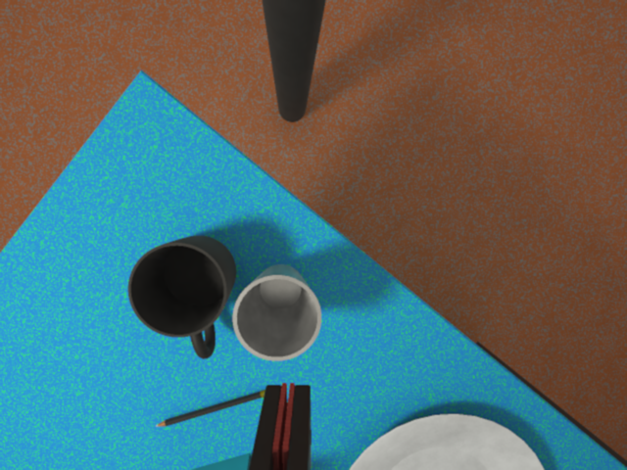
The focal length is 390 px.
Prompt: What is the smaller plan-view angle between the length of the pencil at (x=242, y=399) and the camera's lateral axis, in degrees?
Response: 16 deg

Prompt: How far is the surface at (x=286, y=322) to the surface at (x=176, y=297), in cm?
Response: 11.3 centimetres

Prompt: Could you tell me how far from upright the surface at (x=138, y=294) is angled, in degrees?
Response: 1 deg

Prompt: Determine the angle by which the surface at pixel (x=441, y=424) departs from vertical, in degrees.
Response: 64 deg

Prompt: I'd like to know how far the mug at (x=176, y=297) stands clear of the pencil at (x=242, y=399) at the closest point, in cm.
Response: 7.0 centimetres

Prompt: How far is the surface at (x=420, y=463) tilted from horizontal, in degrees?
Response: 0 deg

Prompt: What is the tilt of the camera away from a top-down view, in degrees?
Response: 7 deg

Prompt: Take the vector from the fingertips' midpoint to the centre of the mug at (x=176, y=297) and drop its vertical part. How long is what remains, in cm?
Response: 8.8 centimetres

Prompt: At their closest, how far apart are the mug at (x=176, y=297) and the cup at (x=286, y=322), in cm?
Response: 1.1 centimetres

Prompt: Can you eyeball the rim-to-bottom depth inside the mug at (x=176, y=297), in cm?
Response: 7.1 centimetres

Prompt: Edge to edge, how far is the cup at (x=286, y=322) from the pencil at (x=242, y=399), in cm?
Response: 7.9 centimetres

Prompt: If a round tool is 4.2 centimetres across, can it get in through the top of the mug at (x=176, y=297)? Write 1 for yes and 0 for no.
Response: 1

